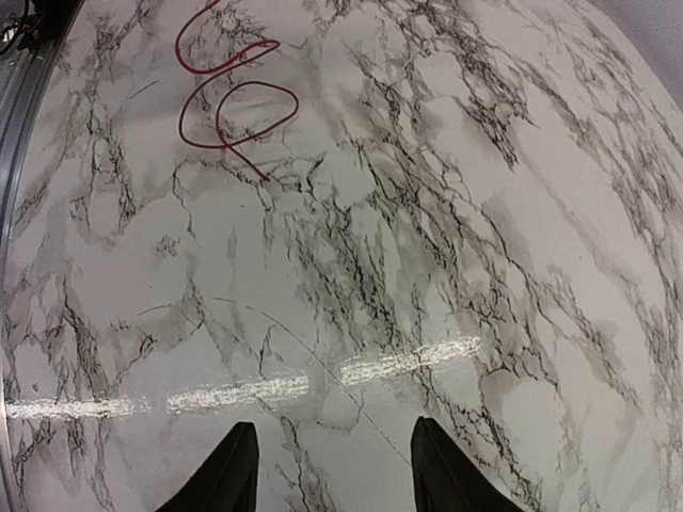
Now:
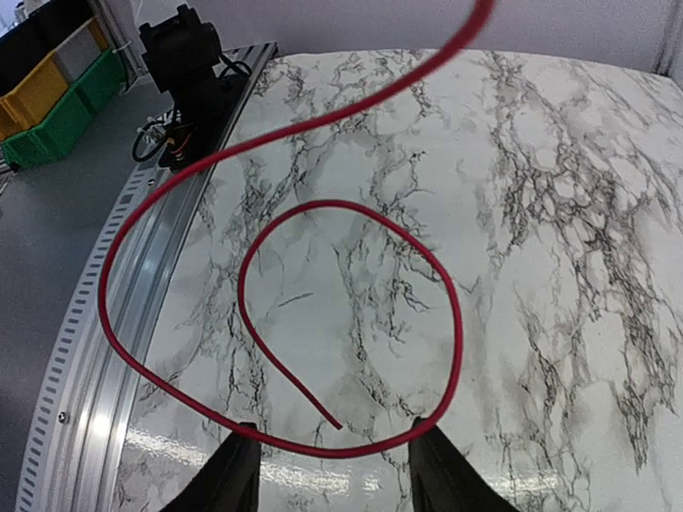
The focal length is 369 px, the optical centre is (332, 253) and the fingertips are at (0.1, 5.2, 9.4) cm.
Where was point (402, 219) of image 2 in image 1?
[234, 16]
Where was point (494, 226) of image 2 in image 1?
[318, 7]
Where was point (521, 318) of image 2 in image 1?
[351, 58]
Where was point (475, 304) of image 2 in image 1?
[305, 54]
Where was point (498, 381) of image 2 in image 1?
[339, 102]
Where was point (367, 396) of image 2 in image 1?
[215, 135]
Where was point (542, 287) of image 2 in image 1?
[369, 38]
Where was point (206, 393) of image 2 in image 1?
[72, 186]
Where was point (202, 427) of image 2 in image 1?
[71, 216]
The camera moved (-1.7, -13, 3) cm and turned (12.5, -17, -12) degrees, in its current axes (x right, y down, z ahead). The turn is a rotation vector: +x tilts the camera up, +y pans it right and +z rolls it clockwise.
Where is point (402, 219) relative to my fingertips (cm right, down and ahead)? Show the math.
In image 1: (234, 16)
Lens distortion: too large to triangulate
Depth by eye ~ 31.0 cm
Right of the camera = (x - centre x) * depth / focal length = (402 - 332) * 31.0 / 369 = 5.9 cm
Down from the camera = (y - centre y) * depth / focal length = (219 - 253) * 31.0 / 369 = -2.9 cm
Offset = (right, down, depth) - fingertips = (5.9, -2.9, 31.0) - (0.1, 5.2, 9.4) = (5.8, -8.1, 21.6) cm
Between the fingers? no
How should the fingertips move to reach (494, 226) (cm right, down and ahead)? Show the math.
In image 1: (318, 7)
Lens distortion: too large to triangulate
Depth by eye ~ 29.2 cm
Right of the camera ~ 13.7 cm
Down from the camera ~ -2.2 cm
Offset = (right, down, depth) - fingertips = (13.7, -2.2, 29.2) - (0.1, 5.2, 9.4) = (13.6, -7.4, 19.8) cm
Between the fingers? no
